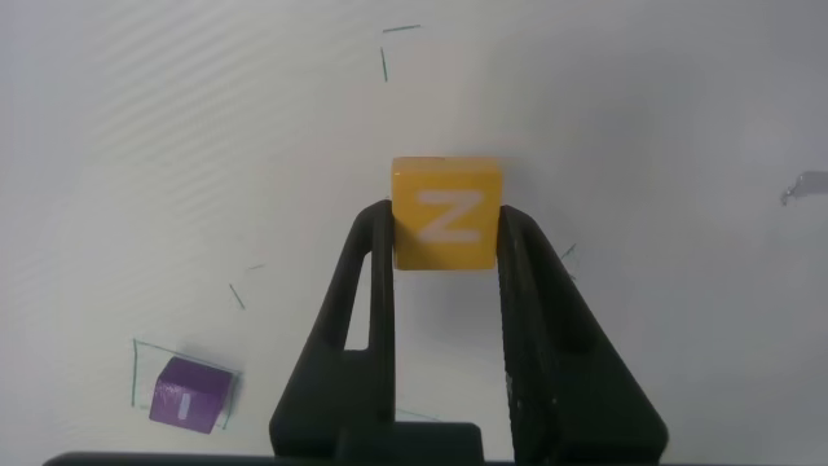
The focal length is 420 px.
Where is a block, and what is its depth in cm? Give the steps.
Position in the image: (446, 188)
Opposite edges: (446, 158), (446, 269)
Apparent span = 269 − 158 = 111 px
Physical span ≈ 3.3 cm
Depth = focal length × physical span ÷ apparent span = 420 × 3.3 ÷ 111 = 12.5 cm
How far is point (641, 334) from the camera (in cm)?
20.1
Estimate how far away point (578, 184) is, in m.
0.168
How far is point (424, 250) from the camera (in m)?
0.125
